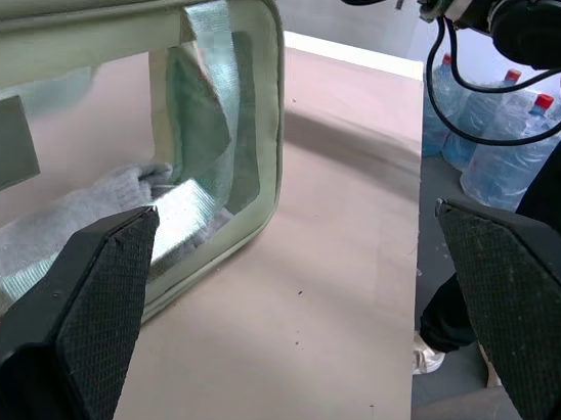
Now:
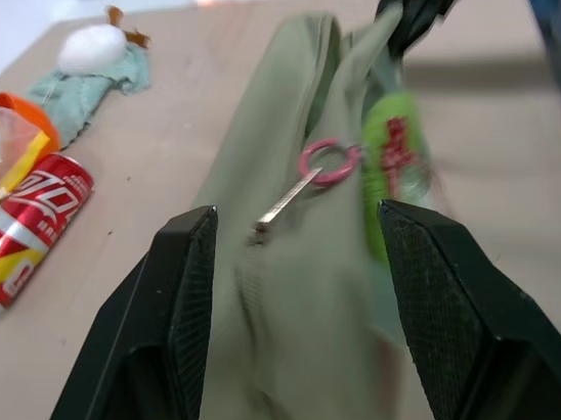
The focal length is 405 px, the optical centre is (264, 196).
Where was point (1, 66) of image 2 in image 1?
out of view
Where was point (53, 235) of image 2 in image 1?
out of view
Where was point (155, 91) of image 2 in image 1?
hidden
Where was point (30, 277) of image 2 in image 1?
out of view
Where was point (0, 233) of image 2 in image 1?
out of view
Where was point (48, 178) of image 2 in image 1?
out of view
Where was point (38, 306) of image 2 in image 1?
out of view
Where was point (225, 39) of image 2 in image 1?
hidden
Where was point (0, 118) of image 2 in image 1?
out of view
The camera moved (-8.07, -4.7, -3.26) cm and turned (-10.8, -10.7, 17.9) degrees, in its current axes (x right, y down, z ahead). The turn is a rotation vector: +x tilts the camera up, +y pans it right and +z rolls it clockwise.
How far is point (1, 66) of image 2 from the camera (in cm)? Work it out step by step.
Same point in image 1: out of view, so can't triangulate
Depth ≈ 63.6 cm
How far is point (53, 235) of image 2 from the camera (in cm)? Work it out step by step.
Same point in image 1: out of view, so can't triangulate
Depth ≈ 34.5 cm
